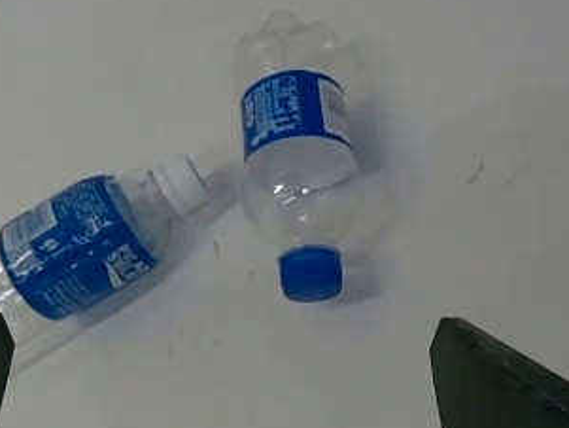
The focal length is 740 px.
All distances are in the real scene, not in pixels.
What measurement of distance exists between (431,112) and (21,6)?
0.35 m

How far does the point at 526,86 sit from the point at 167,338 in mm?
240

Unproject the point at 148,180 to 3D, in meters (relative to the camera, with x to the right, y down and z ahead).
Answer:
(-0.078, -0.019, 0.423)

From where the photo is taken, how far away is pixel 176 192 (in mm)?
414

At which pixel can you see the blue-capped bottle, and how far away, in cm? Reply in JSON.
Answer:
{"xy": [297, 158], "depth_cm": 37.1}

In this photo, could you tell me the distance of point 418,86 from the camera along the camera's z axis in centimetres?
42.9

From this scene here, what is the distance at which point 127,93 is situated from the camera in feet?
1.66

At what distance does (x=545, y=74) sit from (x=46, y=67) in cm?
34.7

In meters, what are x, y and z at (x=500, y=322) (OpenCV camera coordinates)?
(0.102, 0.052, 0.357)

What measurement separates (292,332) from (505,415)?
0.941 feet

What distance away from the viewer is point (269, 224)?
379mm

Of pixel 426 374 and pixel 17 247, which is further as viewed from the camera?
pixel 17 247

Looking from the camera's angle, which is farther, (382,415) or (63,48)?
(63,48)

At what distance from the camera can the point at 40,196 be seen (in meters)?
0.49

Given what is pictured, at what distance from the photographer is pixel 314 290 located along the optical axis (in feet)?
1.19

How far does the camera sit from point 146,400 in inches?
15.83

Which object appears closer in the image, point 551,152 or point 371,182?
point 551,152

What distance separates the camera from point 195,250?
43.3cm
